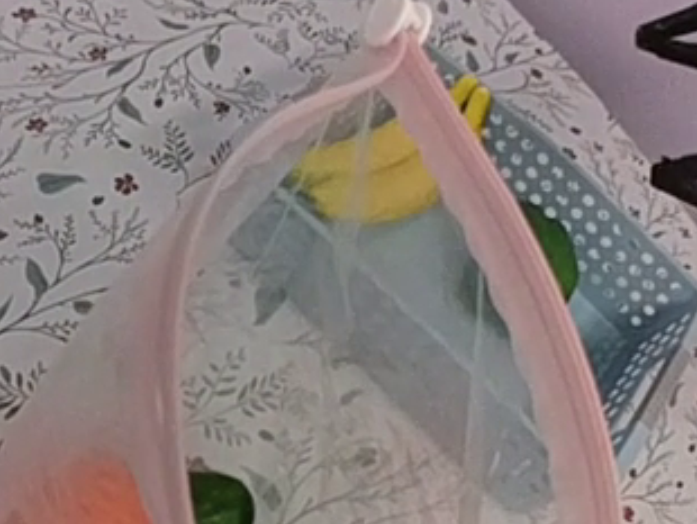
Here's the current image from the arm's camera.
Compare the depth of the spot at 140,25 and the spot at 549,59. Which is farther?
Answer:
It's the spot at 549,59.
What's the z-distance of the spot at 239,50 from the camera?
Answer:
Roughly 60.7 cm.
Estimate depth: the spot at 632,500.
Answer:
49.7 cm from the camera.
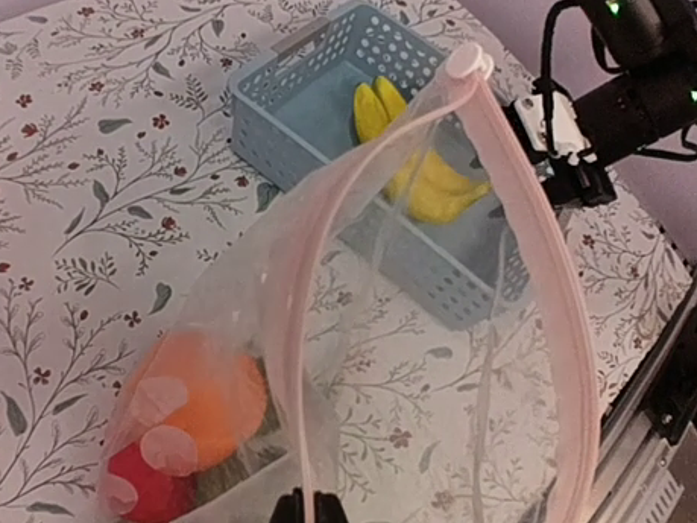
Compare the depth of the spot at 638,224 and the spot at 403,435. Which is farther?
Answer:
It's the spot at 638,224.
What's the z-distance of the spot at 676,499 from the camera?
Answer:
Roughly 44.6 cm.
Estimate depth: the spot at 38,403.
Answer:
31.6 cm from the camera.
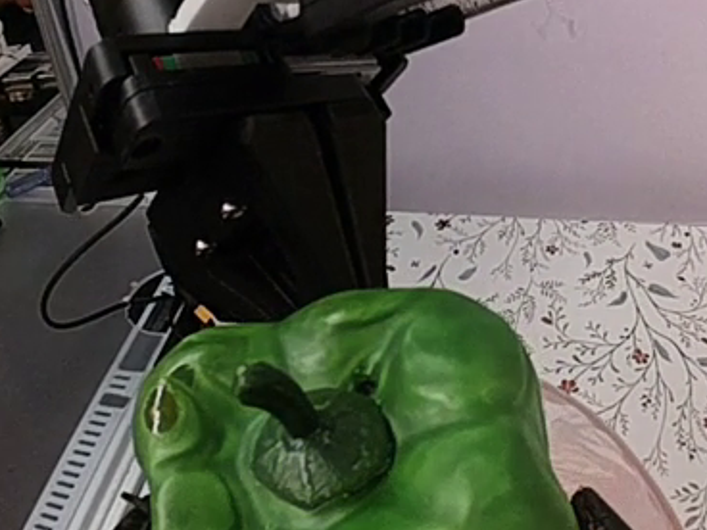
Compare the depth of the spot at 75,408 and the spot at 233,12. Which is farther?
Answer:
It's the spot at 75,408.
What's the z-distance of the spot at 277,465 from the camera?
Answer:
Roughly 8.7 cm.
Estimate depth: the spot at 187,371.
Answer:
9.8 cm from the camera.
